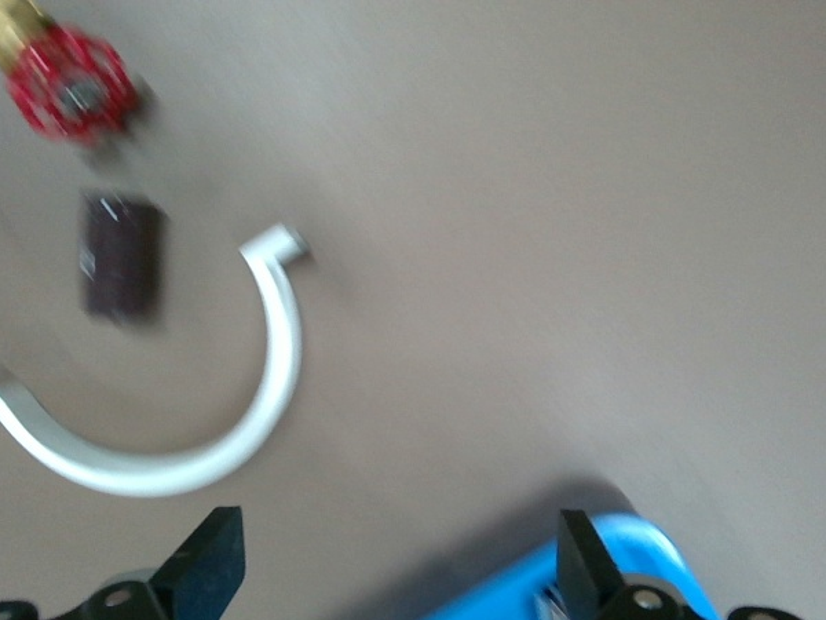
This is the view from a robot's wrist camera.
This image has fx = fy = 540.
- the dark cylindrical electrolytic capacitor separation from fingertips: 0.210 m
